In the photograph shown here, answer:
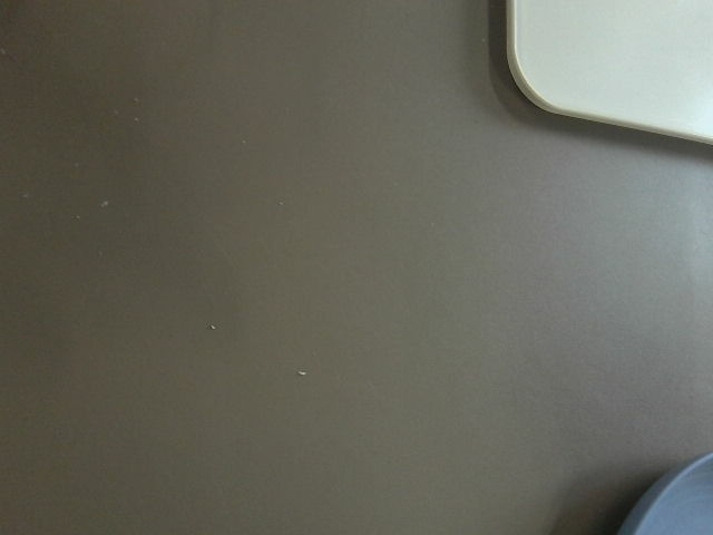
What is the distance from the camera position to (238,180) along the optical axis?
0.853 feet

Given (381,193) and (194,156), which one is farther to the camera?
(381,193)

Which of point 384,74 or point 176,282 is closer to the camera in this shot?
point 176,282

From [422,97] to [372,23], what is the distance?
5.0 centimetres

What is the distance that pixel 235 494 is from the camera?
0.245m

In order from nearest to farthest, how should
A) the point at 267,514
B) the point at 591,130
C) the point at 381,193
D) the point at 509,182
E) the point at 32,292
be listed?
the point at 32,292 < the point at 267,514 < the point at 381,193 < the point at 509,182 < the point at 591,130

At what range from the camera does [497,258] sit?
0.997ft

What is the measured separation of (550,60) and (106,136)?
10.29 inches

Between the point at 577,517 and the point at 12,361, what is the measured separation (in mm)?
307

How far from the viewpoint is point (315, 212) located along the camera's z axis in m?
0.271

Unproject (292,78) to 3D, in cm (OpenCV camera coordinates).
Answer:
(-3.4, -10.2, 27.5)

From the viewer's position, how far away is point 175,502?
237mm

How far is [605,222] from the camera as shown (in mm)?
333

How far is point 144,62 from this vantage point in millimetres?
251

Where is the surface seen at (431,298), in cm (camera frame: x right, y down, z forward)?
(4.1, 1.5, 28.8)

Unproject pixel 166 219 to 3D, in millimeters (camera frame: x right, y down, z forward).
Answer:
(-91, -25, 247)

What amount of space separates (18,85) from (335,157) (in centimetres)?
15.1

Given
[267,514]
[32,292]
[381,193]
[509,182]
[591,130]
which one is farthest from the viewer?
[591,130]

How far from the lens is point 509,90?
31.8 centimetres

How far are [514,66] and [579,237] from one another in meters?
0.113

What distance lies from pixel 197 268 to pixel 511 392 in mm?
187

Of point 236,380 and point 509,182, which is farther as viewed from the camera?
point 509,182

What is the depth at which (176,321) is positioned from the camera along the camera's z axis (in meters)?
0.244
